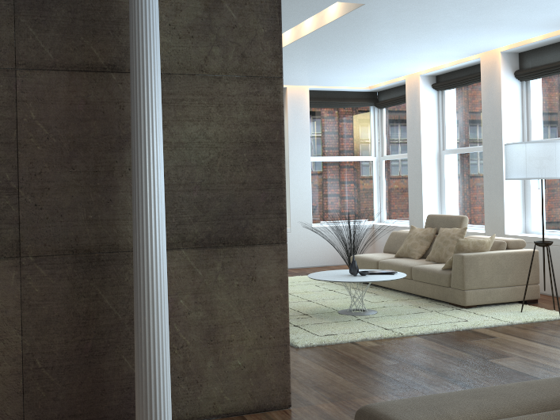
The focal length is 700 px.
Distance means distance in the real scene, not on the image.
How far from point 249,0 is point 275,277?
5.47ft

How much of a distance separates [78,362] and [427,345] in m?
3.13

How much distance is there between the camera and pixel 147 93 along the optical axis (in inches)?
143

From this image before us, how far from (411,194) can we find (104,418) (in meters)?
7.89

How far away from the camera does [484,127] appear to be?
9347 mm

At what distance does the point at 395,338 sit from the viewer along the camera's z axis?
244 inches

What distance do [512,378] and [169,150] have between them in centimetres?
282

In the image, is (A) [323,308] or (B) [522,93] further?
(B) [522,93]

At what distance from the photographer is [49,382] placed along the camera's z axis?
12.4 feet

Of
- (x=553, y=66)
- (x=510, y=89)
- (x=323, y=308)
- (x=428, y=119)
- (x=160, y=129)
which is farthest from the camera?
(x=428, y=119)

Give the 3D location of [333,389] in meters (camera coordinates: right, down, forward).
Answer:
(0.35, 1.18, 4.69)

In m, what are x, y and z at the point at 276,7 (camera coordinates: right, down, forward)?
(-0.02, -1.23, 4.22)

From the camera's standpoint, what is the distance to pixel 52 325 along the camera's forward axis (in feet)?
12.4

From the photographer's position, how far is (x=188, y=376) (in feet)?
13.3

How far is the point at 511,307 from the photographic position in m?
7.52

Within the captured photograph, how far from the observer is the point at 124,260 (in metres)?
3.91

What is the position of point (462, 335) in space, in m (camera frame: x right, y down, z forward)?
(1.61, 1.10, 6.28)

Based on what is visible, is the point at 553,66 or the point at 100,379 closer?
the point at 100,379

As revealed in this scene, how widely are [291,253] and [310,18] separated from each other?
196 inches

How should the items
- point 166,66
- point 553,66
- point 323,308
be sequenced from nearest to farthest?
point 166,66 < point 323,308 < point 553,66

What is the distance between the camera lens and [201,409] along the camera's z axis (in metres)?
4.09

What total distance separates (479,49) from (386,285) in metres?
3.16

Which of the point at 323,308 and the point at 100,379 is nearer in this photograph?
the point at 100,379
